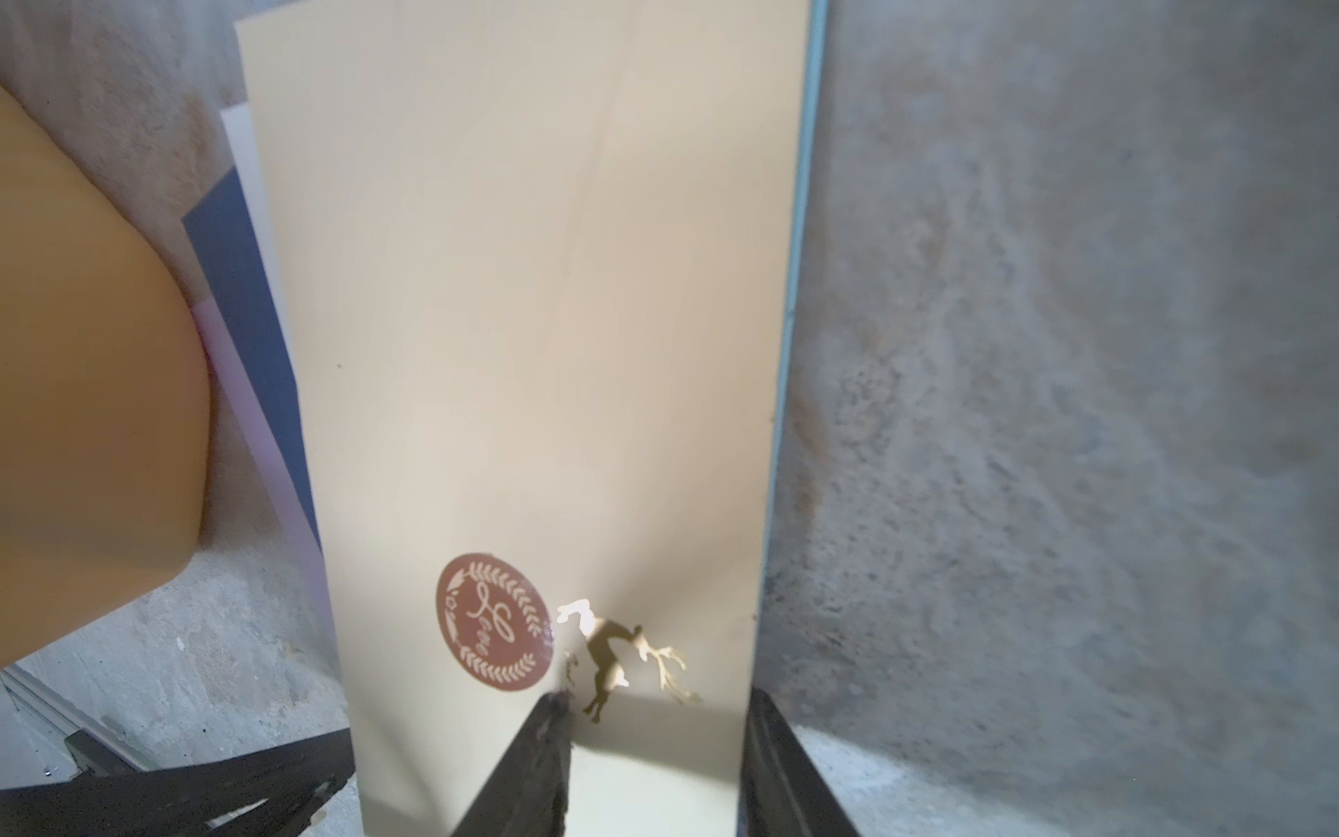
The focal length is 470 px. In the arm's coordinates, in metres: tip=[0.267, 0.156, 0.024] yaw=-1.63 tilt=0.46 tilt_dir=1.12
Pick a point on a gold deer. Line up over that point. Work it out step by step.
Gold deer: pixel (616, 651)
Going straight down, the gripper lands at: (651, 710)
Gap right in the picture ≈ -0.007 m
Gap up in the picture ≈ 0.013 m
Picture right, in the arm's axes = (cos(yaw), sin(yaw)) = (cos(-1.63), sin(-1.63)) = (-0.059, -0.998)
Picture up, in the arm's axes = (-sin(yaw), cos(yaw)) = (0.998, -0.059)
Move = gap right × picture right + gap up × picture up = -0.007 × (-0.059, -0.998) + 0.013 × (0.998, -0.059) = (0.013, 0.006) m
New position = tip + move = (0.267, 0.156) + (0.013, 0.006) = (0.280, 0.162) m
Length of the move = √(0.013² + 0.006²) = 0.014 m
Already lined up (within 0.02 m)? 0.014 < 0.02, so yes
